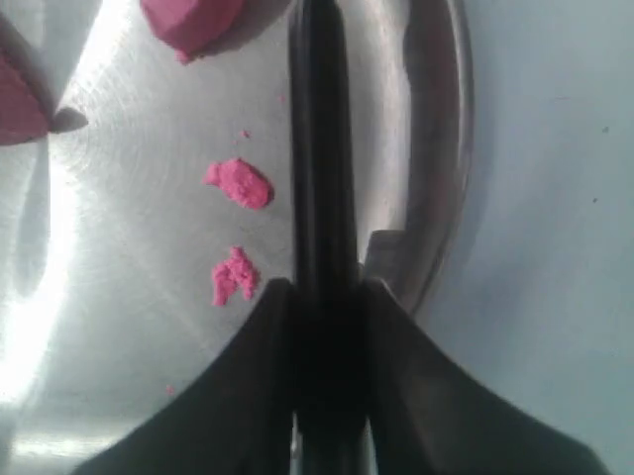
Q1. How far back from the lens is the point at (57, 254)? Answer in a sentence.
A1. The camera sees the point at (57, 254) at a depth of 173 mm.

Q2. Check which of the point at (112, 401) and the point at (568, 37) is farther from the camera. Answer in a sentence.
A2. Between the point at (112, 401) and the point at (568, 37), the greater distance from the camera belongs to the point at (112, 401).

Q3. How far back from the lens is the point at (519, 233)? Answer in a sentence.
A3. The camera sees the point at (519, 233) at a depth of 160 mm.

Q4. How far from the camera would you say the point at (65, 44) is? Answer in a sentence.
A4. The distance from the camera to the point at (65, 44) is 165 mm.

Q5. Camera-to-point at (550, 353) range? Use a full sentence.
A5. The camera's distance to the point at (550, 353) comes out to 163 mm.

Q6. dist the point at (112, 401) to the point at (550, 353)? Answer in a sentence.
A6. Measured in 3D, the distance from the point at (112, 401) to the point at (550, 353) is 154 mm.

